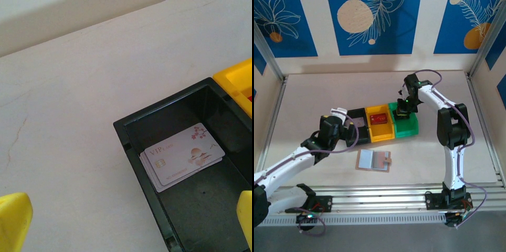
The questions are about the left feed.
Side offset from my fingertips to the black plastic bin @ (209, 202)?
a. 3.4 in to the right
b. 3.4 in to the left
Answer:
a.
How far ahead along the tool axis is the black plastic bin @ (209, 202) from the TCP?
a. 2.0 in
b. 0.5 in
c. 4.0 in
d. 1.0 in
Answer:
c.
